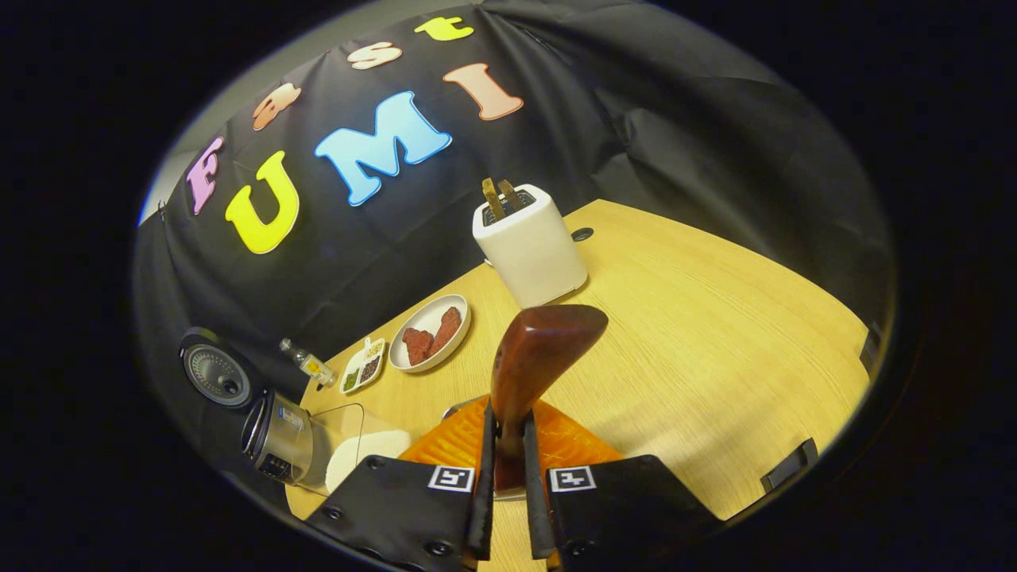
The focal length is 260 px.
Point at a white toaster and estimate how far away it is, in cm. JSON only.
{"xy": [524, 241], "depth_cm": 31.6}
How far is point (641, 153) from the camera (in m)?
0.577
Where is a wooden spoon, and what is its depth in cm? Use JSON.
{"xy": [552, 332], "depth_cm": 7.5}
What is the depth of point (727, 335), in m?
0.186
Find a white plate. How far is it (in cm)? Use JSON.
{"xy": [425, 320], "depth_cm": 54.3}
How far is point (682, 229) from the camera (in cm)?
34.9
